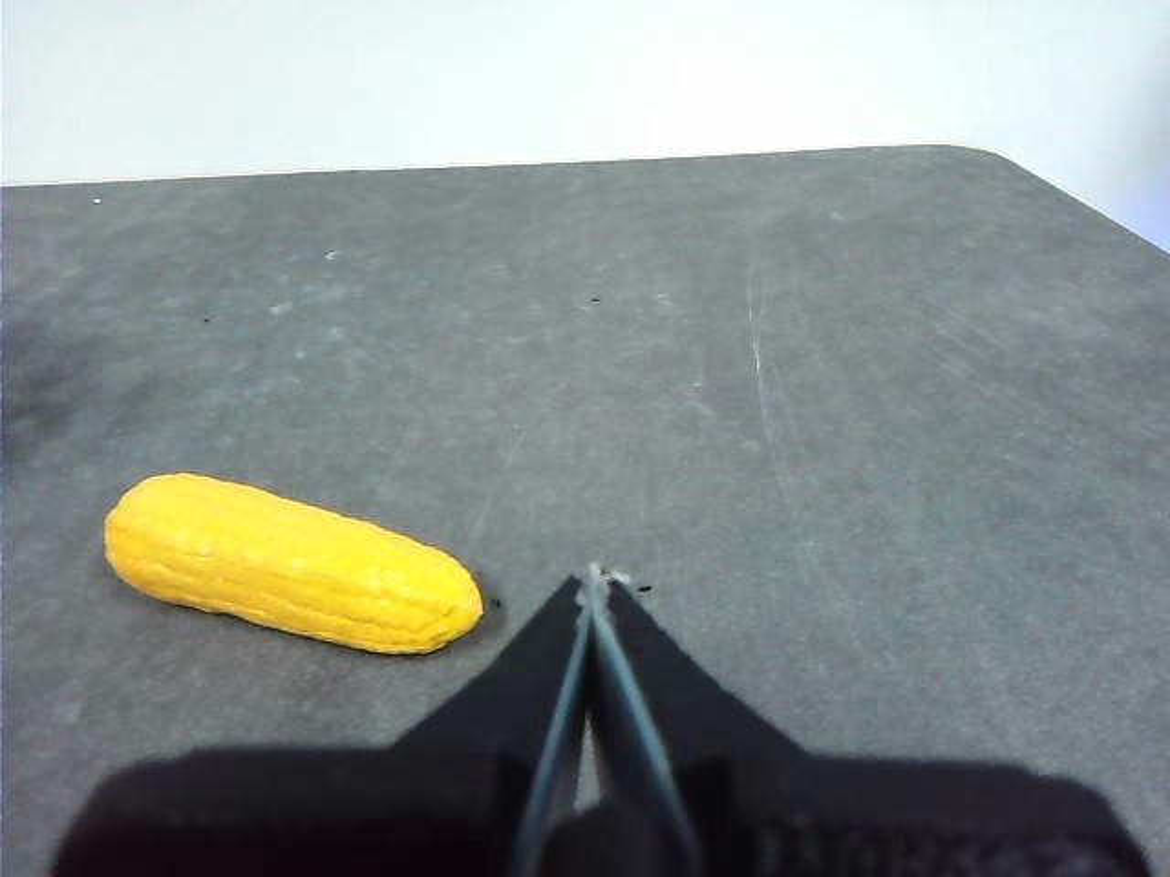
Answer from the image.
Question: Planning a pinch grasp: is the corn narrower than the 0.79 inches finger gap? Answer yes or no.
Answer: no

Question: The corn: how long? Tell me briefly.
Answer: Around 5.2 inches long.

